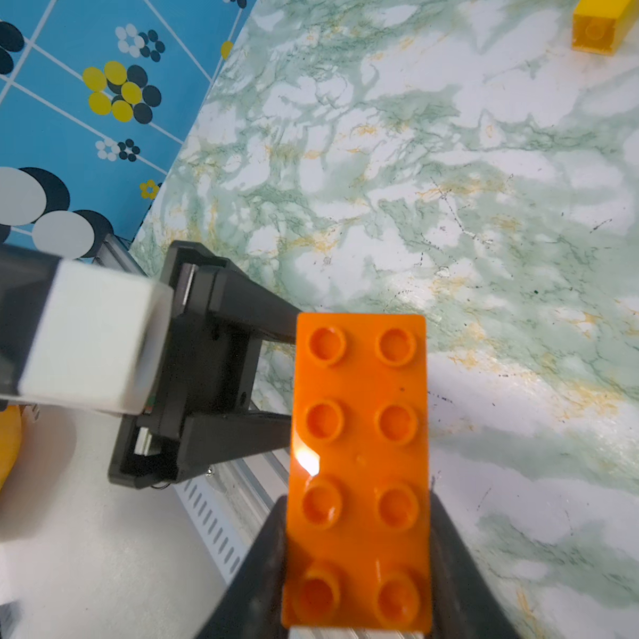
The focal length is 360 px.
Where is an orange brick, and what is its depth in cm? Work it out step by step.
Position in the image: (356, 582)
Edge pixels: (290, 471), (427, 473)
Apparent size = √((427 − 290)² + (473 − 471)²) = 137 px
Actual size ≈ 3.0 cm
Depth = focal length × actual size ÷ apparent size = 360 × 3.0 ÷ 137 = 7.9 cm
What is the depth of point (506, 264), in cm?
27.5
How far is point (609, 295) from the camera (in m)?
0.239
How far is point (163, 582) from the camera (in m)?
0.372
